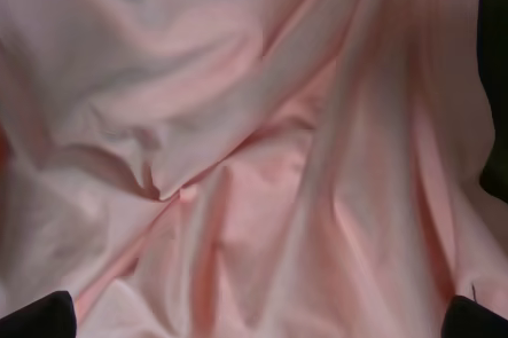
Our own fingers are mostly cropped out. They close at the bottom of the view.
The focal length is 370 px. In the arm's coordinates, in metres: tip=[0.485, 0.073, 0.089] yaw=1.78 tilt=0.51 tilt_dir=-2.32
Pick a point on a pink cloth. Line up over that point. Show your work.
Pink cloth: at (210, 142)
Going straight down, the gripper lands at: (319, 255)
Error right in the picture ≈ -0.055 m
Error up in the picture ≈ 0.057 m
Picture right, in the arm's axes = (cos(yaw), sin(yaw)) = (cos(1.78), sin(1.78)) = (-0.208, 0.978)
Picture up, in the arm's axes = (-sin(yaw), cos(yaw)) = (-0.978, -0.208)
Move = error right · picture right + error up · picture up = -0.055 · (-0.208, 0.978) + 0.057 · (-0.978, -0.208) = (-0.044, -0.066) m
New position = tip + move = (0.485, 0.073) + (-0.044, -0.066) = (0.441, 0.007) m
Distance to move = √((-0.044)² + (-0.066)²) = 0.079 m
Already lined up (within 0.02 m)? 0.079 ≥ 0.02, so no
